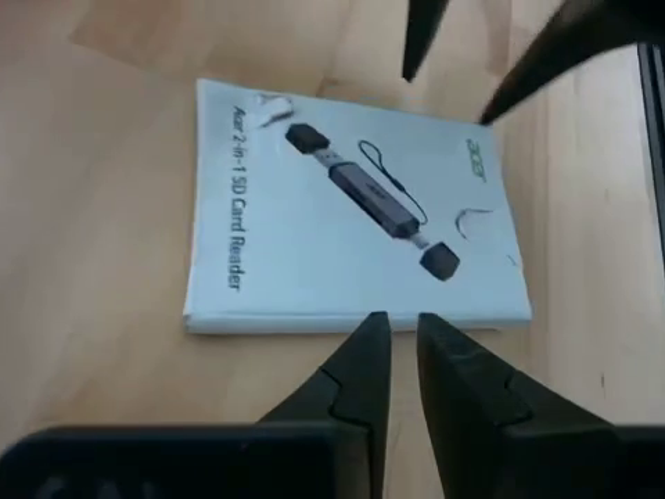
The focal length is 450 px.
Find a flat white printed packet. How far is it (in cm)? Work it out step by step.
Pixel: (352, 215)
Endpoints: (196, 206), (507, 206)
Size in the image = 507 - 196 = 311 px
Physical size ~ 11.4 cm
Distance = focal length * physical size / size in the image = 450 * 11.4 / 311 = 16.5 cm
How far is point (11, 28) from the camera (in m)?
0.144
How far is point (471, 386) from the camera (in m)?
0.069
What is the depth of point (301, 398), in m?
0.065
